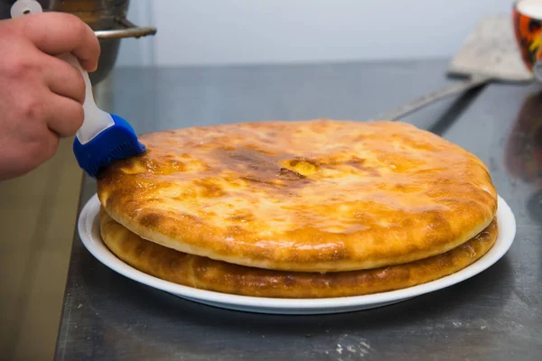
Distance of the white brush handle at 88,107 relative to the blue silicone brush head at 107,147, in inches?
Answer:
Around 1.6 in.
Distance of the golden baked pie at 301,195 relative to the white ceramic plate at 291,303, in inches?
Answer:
Around 4.4 in.
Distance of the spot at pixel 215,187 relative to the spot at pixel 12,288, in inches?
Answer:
Around 18.2 in.
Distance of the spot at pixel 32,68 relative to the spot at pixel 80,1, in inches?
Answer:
Around 11.7 in.
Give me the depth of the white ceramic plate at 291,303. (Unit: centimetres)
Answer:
72.8 cm or so.
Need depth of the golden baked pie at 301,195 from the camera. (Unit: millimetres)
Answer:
About 810 mm from the camera.
